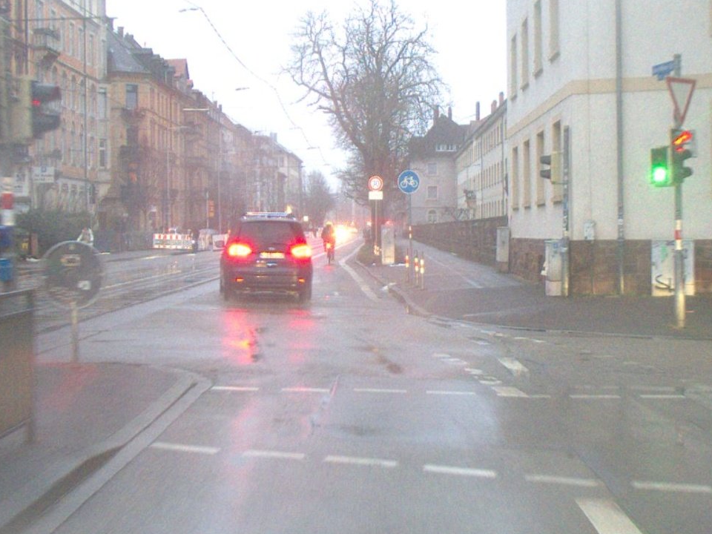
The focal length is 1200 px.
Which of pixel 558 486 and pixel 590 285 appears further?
pixel 590 285

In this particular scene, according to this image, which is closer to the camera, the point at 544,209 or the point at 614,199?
the point at 614,199

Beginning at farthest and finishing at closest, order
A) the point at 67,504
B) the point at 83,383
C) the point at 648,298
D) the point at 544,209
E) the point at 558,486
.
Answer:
1. the point at 544,209
2. the point at 648,298
3. the point at 83,383
4. the point at 558,486
5. the point at 67,504

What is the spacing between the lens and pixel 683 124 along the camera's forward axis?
1848cm

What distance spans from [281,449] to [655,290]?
624 inches

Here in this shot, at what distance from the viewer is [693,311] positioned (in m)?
20.6

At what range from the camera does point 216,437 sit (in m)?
9.13

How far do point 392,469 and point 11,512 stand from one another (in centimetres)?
261

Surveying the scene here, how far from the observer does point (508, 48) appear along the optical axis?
3540cm

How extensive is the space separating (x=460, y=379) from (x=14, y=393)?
6045mm

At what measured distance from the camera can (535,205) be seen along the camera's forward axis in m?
29.9

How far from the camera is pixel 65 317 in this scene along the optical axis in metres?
12.2

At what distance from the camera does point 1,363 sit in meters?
7.46

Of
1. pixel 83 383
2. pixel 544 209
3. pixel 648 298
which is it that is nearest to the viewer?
pixel 83 383

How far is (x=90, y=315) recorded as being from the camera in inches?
490

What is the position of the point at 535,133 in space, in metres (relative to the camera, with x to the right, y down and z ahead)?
(4.52, -3.19, 29.86)

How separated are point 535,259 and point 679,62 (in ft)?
26.7

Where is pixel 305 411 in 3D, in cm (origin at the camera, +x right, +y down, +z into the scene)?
(-43, 118, 1031)

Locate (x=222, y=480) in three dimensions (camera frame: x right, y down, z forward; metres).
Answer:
(-0.83, 1.27, 7.53)

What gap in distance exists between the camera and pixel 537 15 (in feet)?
94.7

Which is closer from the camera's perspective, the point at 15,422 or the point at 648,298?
the point at 15,422

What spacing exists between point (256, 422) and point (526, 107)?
22992 mm

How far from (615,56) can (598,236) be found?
340 centimetres
